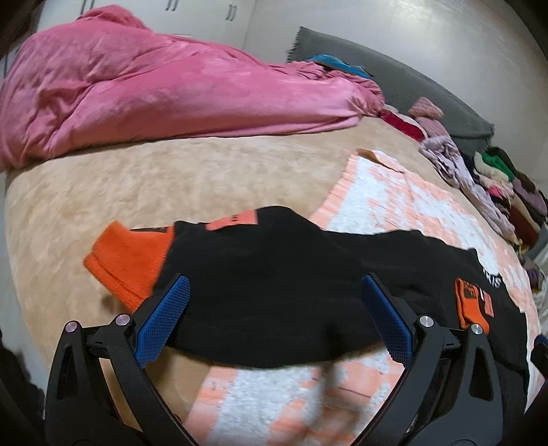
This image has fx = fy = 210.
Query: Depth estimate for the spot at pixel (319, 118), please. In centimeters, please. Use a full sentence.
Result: The z-distance from the camera to the spot at pixel (319, 118) is 51.2 cm.
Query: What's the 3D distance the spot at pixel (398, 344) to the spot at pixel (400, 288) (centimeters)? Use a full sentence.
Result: distance from the spot at pixel (398, 344) to the spot at pixel (400, 288) is roughly 12.9 cm
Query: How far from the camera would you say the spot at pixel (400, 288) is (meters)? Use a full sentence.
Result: Looking through the camera, the spot at pixel (400, 288) is about 0.166 m away.
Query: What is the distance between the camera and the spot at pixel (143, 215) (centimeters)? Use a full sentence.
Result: The spot at pixel (143, 215) sits 17.7 cm from the camera.
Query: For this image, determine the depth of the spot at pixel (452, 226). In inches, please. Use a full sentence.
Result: The distance from the camera to the spot at pixel (452, 226) is 13.5 in.
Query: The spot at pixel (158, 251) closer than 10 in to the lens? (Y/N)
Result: Y
